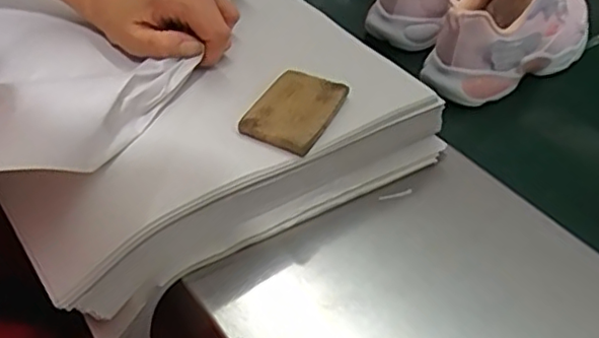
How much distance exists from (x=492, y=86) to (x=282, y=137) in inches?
10.33

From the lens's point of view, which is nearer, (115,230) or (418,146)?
(115,230)

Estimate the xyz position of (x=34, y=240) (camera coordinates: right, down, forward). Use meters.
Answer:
(-0.157, 0.042, 0.366)

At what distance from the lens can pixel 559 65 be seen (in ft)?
2.017

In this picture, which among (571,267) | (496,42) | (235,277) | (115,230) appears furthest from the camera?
(496,42)

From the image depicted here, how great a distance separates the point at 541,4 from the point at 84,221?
43.0cm

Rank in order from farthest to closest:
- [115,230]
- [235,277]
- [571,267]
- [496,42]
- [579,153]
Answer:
[579,153] → [496,42] → [571,267] → [235,277] → [115,230]

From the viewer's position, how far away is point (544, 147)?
2.478ft

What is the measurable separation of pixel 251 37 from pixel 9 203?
222 mm

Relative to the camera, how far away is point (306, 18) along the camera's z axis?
0.539 m

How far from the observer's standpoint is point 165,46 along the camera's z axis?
1.427 feet

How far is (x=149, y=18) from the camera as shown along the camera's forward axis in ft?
1.453

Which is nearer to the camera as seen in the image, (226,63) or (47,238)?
(47,238)

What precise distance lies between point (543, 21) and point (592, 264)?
0.838ft

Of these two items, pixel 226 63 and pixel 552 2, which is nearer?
pixel 226 63

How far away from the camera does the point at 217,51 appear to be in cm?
44.7

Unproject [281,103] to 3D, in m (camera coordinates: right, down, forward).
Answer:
(-0.012, -0.044, 0.418)

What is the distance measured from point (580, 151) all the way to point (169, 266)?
568 millimetres

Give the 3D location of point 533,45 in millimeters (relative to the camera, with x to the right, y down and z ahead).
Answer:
(212, -112, 576)

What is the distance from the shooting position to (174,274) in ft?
1.235

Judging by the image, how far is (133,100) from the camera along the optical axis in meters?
0.398

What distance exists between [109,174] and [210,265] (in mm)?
84

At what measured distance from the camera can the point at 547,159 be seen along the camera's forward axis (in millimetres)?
755
